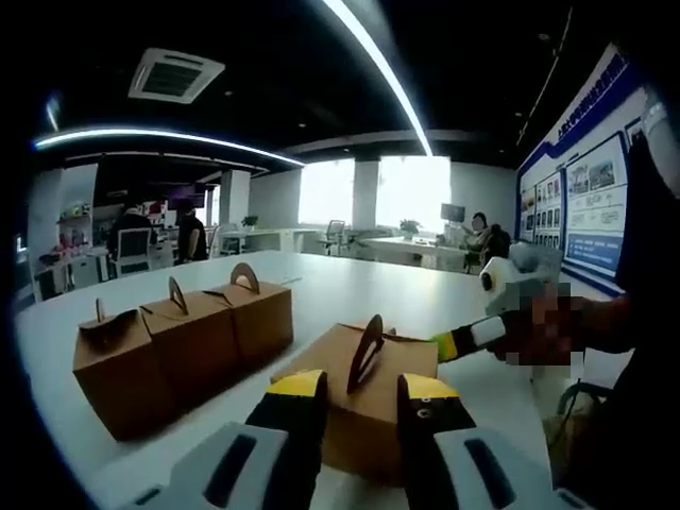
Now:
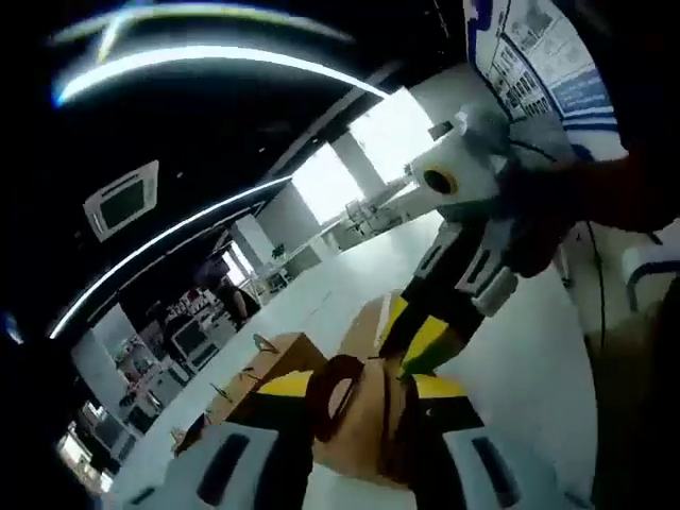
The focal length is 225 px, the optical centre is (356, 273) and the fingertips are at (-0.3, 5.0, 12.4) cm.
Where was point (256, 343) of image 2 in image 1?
[232, 275]
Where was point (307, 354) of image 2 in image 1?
[279, 311]
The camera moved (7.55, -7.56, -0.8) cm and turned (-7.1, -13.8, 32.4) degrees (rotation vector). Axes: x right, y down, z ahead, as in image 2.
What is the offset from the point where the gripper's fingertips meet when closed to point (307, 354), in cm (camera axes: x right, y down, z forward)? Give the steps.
In image 1: (279, 311)
Lens distortion: small
Corrected for the turn = (279, 311) rotated by (7.1, 13.8, -32.4) degrees = (357, 302)
Shift in y = 302 - 354 = -52 px
Pixels from centre = 302 - 273 = 29 px
Depth = (focal length · move down - pixels from centre · move ahead) / shift = (225 · (-7.56) - 29 · (-0.8)) / (-52) = (-1701 - (-23.2)) / (-52) = -1677.8 / (-52) = 32.3 cm
Right of the camera ≈ -7.6 cm
Down from the camera ≈ 12.4 cm
Offset = (right, down, depth) - fingertips = (-7.6, 12.4, 32.3) - (-0.3, 5.0, 12.4) = (-7.3, 7.4, 19.9) cm
Between the fingers? no
